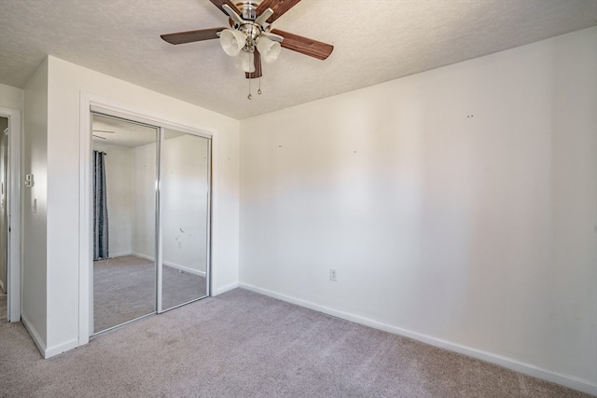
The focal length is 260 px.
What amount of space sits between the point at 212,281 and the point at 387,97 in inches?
117

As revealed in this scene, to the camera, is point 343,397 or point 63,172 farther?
point 63,172

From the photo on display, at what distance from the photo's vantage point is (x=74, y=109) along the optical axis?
215 cm

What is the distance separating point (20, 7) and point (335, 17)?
186cm

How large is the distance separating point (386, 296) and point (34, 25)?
3405mm

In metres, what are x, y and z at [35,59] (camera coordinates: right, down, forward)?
(-2.11, -1.12, 2.06)

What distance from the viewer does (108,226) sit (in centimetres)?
266

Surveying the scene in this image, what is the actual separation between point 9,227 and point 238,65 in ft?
9.83

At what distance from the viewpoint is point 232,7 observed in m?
1.19

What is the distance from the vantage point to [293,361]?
6.68 feet

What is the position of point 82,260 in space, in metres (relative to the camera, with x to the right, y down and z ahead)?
(-1.86, 0.53, 2.20)

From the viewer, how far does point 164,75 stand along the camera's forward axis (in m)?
2.35

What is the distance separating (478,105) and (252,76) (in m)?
1.80

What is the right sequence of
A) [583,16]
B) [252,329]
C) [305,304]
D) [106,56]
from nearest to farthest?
[583,16], [106,56], [252,329], [305,304]

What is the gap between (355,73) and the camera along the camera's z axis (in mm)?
2309

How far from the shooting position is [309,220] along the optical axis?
9.91 feet

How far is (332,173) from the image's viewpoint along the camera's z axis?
283 cm

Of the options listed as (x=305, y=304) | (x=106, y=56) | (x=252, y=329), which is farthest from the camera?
(x=305, y=304)

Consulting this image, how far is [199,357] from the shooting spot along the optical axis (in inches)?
81.4

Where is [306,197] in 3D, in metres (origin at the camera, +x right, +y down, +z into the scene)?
(0.09, -0.02, 3.04)

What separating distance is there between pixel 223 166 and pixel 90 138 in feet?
4.82

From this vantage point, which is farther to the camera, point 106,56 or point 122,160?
point 122,160

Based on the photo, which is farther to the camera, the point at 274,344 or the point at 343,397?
the point at 274,344
